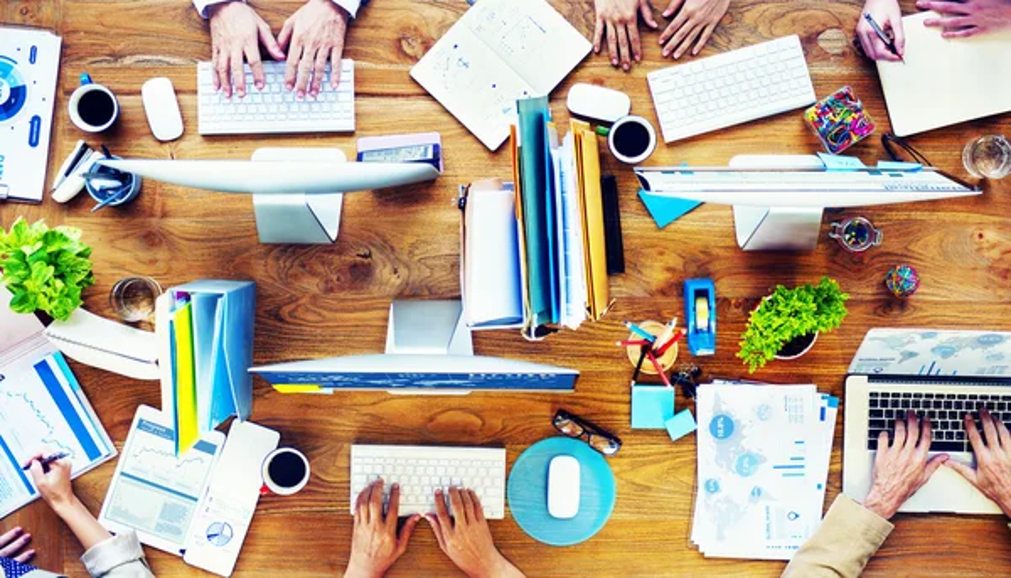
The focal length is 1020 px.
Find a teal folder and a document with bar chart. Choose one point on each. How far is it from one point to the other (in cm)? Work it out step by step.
Teal folder: pixel (538, 208), depth ≈ 148.8 cm
Document with bar chart: pixel (760, 469), depth ≈ 179.4 cm
Gap in the image plane ≈ 59.0 cm
Depth gap = 179.4 − 148.8 = 30.6 cm
Straight-line distance = √(gap in the image plane² + depth gap²) = √(59.0² + 30.6²) = 66.5 cm
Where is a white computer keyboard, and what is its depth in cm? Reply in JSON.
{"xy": [732, 88], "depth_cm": 177.4}
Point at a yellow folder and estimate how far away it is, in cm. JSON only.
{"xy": [592, 218], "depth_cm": 152.0}
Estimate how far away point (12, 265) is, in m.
1.612
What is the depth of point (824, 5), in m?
1.801
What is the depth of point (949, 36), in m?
1.752
